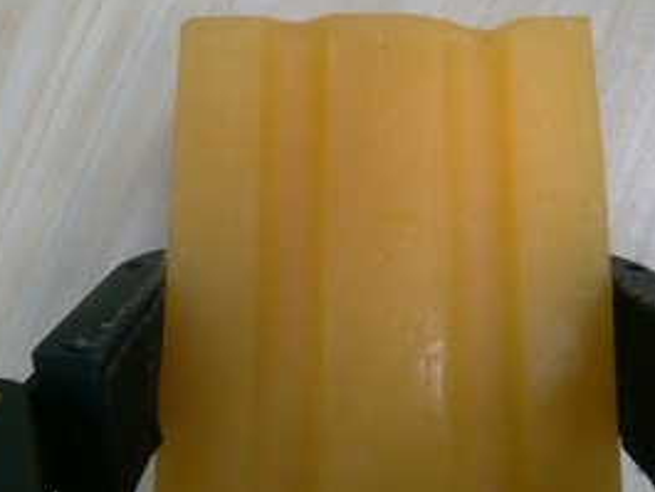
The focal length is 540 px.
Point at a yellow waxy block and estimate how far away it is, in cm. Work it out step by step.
Pixel: (389, 401)
Edge pixels: (169, 280), (609, 280)
Size in pixels = 609 − 169 = 440 px
Actual size ≈ 6.3 cm
Depth = focal length × actual size / size in pixels = 540 × 6.3 / 440 = 7.7 cm
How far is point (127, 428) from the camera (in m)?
0.07
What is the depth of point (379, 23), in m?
0.08
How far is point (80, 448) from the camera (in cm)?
6.7
